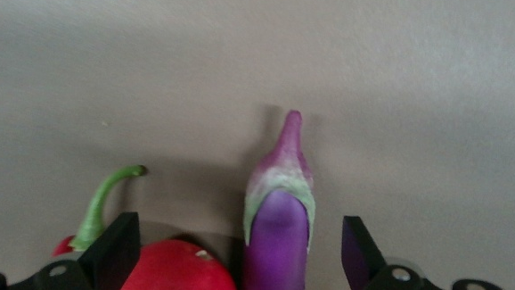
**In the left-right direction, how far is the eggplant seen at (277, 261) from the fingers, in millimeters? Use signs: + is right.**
17

